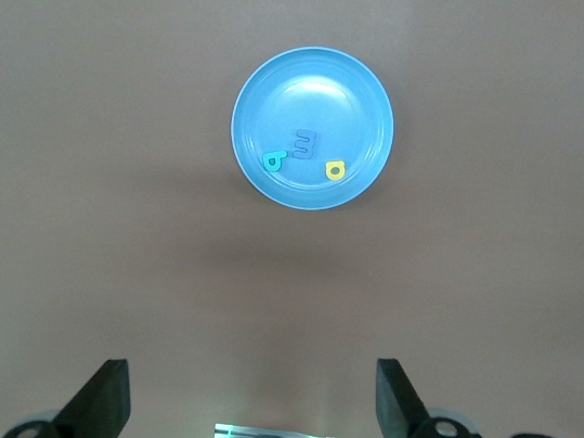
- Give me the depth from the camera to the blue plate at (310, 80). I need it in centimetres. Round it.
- 51 cm
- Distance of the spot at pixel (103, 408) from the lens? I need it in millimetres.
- 128 mm
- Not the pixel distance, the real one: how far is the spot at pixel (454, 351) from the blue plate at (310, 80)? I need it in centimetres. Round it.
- 45 cm
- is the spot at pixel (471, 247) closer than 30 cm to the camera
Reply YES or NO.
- NO
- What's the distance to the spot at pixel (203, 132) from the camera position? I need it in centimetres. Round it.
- 53 cm
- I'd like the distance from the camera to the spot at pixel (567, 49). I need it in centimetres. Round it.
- 51 cm
